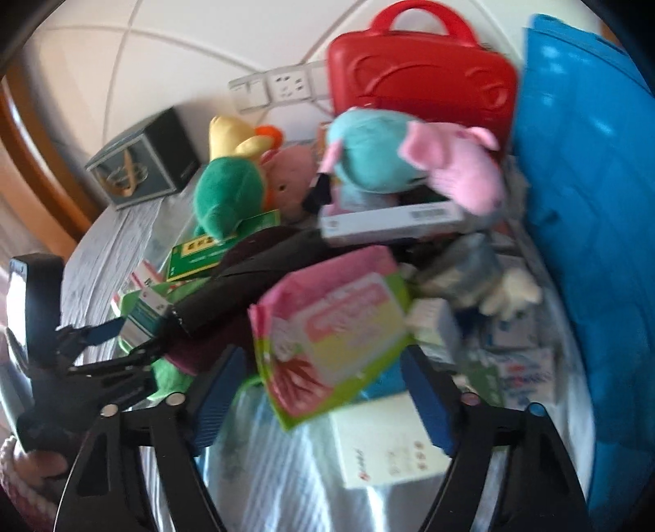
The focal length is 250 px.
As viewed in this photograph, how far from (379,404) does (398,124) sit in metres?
0.225

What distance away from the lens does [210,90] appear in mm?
375

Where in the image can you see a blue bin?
[585, 204]

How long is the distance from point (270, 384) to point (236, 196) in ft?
0.672

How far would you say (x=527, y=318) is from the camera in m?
0.193

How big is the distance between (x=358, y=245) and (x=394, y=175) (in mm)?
68

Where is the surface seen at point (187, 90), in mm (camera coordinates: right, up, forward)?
(-288, 402, 368)

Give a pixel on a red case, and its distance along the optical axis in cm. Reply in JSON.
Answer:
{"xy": [421, 77], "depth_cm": 22.9}

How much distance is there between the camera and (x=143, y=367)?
0.420 ft

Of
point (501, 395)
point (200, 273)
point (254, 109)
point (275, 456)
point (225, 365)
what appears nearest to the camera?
point (225, 365)

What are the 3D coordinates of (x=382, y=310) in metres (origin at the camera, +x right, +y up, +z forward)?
(0.045, -0.024, 0.188)

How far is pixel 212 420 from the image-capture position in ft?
0.237

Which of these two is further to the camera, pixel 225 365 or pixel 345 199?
pixel 345 199

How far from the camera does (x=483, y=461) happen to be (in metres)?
0.043

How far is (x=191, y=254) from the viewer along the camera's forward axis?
0.854 ft

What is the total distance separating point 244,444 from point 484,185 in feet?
1.038

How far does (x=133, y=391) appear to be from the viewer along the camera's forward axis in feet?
0.374

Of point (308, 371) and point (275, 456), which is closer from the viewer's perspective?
point (308, 371)

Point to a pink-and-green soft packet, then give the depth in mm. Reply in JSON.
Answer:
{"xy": [331, 331], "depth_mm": 171}

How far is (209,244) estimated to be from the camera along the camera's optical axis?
0.858 ft
